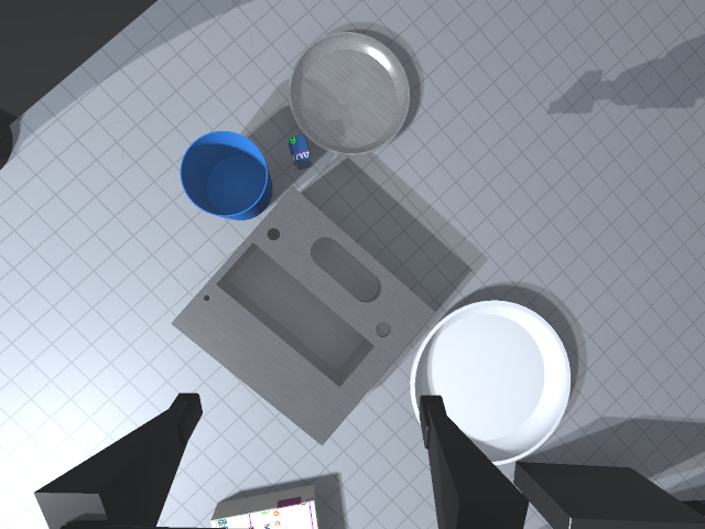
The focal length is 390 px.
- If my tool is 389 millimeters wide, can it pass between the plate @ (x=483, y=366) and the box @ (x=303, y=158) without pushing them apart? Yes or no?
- No.
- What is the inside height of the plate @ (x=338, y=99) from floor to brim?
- 14 millimeters.
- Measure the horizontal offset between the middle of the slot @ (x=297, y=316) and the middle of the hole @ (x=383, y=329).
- 89 millimeters.
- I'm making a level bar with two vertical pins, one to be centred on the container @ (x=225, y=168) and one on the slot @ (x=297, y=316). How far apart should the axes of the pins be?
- 154 millimeters.
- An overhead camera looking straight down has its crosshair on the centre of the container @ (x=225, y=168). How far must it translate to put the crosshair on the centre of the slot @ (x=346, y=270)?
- 149 millimeters.
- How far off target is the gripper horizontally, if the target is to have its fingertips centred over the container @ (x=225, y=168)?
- 154 millimeters.
